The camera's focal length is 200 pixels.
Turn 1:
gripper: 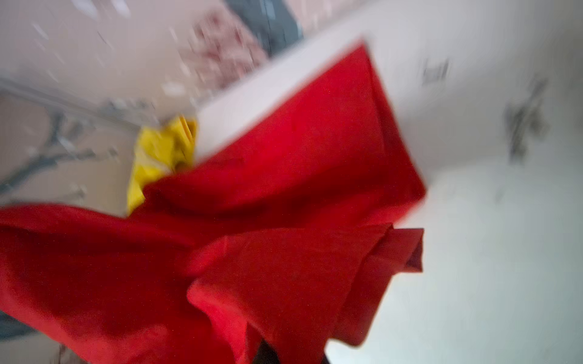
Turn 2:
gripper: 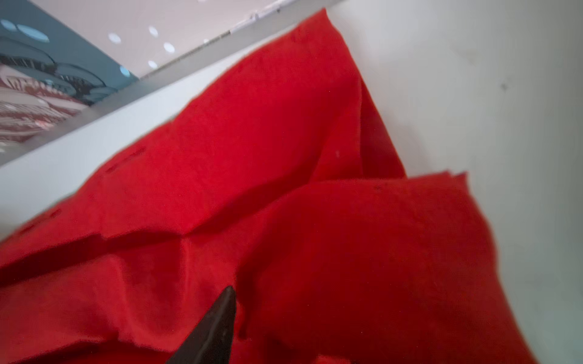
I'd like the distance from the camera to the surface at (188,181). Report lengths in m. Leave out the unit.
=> 0.126
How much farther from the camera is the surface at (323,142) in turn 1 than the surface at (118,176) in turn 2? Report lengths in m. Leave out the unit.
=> 0.138
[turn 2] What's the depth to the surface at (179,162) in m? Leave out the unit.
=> 0.125
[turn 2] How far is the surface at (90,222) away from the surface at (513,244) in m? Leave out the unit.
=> 0.247
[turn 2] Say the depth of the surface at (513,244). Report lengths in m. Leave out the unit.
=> 0.086
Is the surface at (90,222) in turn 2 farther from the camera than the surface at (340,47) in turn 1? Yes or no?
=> no
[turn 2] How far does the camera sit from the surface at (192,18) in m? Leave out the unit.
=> 0.169
